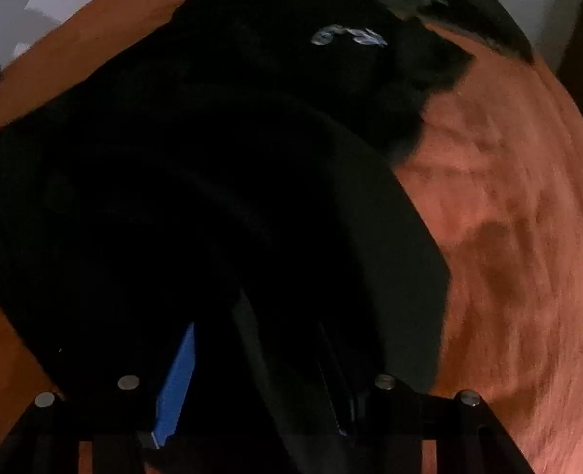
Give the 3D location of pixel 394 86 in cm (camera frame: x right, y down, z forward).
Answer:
(9.9, -13.8, 23.8)

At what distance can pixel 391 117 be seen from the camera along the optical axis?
0.738ft

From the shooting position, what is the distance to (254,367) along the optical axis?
0.121m

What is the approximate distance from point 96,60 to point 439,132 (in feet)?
1.478

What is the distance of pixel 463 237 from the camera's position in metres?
0.180

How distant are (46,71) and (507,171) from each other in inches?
26.55

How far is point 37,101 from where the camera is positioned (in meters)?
0.271

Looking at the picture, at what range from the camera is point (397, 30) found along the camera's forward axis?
28.2 cm

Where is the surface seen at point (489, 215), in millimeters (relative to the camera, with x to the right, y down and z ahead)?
(151, -18, 188)

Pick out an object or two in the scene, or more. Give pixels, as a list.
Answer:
- blanket [523, 235]
- black garment [160, 210]

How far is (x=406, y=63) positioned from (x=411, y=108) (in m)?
0.071

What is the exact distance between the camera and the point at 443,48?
0.287m

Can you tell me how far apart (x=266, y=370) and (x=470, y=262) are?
0.145 m

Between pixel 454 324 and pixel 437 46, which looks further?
pixel 437 46

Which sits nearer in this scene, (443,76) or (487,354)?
(487,354)

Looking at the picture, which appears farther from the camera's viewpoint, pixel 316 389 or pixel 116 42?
pixel 116 42

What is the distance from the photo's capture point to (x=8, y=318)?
13.6 cm

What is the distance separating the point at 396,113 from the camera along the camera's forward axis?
0.745ft
